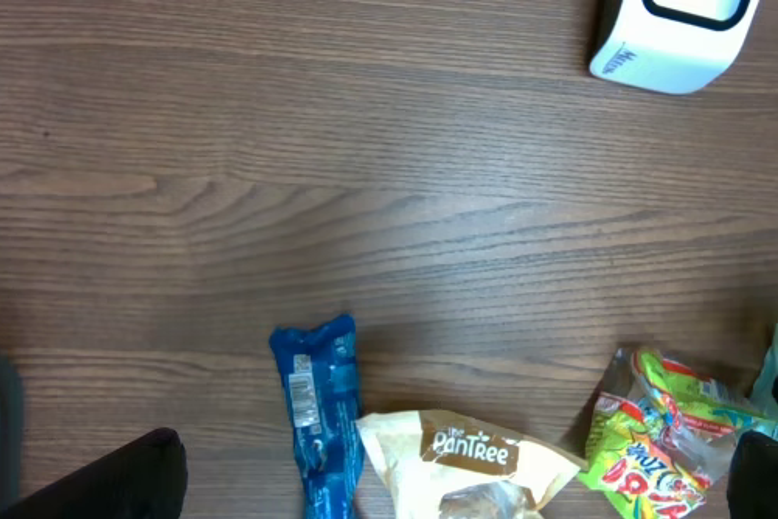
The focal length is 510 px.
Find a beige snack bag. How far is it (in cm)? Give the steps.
Pixel: (471, 474)
Edges: (385, 484), (566, 484)
Apparent span = 566 - 385 = 181 px
Actual span ~ 12.6 cm
Distance = focal length * actual span / apparent span = 510 * 12.6 / 181 = 35.5 cm
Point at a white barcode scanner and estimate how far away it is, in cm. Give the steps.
Pixel: (670, 41)
Edges: (598, 47), (741, 47)
Apparent span = 741 - 598 = 143 px
Actual span ~ 9.3 cm
Distance = focal length * actual span / apparent span = 510 * 9.3 / 143 = 33.2 cm
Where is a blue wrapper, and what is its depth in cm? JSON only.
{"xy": [316, 351], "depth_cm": 34.8}
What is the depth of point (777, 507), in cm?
7.7
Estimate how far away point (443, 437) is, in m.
0.35
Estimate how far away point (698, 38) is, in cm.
32.7
